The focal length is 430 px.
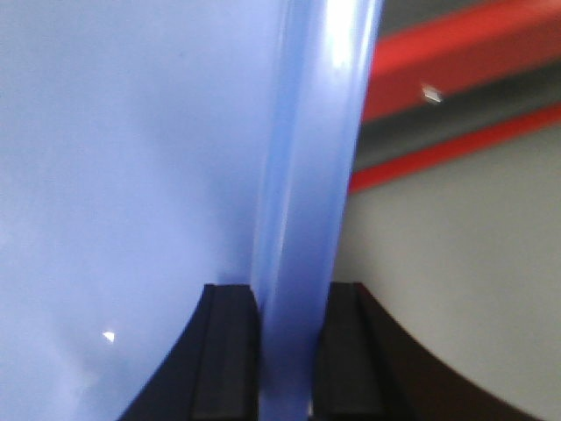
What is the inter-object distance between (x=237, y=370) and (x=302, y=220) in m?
0.033

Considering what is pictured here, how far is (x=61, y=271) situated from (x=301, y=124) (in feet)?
0.328

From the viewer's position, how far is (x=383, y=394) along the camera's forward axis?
7.4cm

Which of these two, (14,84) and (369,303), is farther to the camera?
(14,84)

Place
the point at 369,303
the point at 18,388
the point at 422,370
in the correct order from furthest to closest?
1. the point at 18,388
2. the point at 369,303
3. the point at 422,370

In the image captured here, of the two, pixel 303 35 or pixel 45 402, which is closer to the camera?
pixel 303 35

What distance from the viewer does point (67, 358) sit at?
153 mm

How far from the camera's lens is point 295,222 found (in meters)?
0.095

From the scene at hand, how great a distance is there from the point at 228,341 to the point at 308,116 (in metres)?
0.049

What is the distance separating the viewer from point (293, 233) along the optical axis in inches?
3.72

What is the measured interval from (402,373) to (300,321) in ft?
0.087

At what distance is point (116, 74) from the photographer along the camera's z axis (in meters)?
0.132

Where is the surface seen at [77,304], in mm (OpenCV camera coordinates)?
(-68, 36, 147)

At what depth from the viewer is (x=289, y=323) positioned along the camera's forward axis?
94 millimetres

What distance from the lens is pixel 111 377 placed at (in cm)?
15.6

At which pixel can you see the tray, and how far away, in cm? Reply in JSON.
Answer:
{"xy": [124, 158], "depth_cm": 13.7}

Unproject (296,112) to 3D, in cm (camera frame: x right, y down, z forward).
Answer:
(0.4, -1.9, 9.8)

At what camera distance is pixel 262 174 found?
0.457 feet
